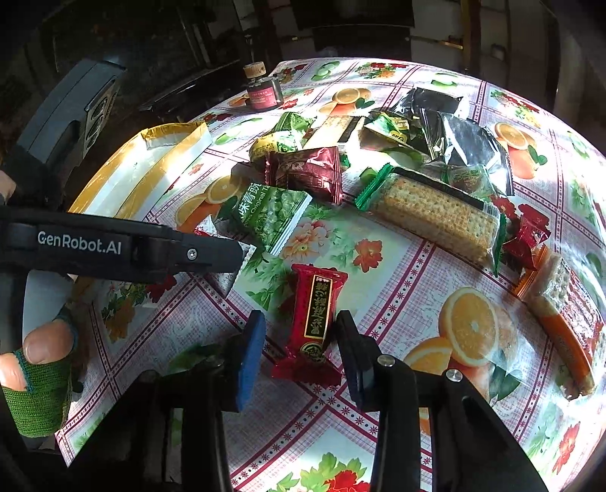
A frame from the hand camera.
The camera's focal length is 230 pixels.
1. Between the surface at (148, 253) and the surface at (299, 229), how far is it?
It comes to 4.6 inches.
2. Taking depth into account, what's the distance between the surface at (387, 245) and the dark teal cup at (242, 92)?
I can't find the dark teal cup in this picture.
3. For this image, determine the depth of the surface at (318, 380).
That's 4.2 inches.
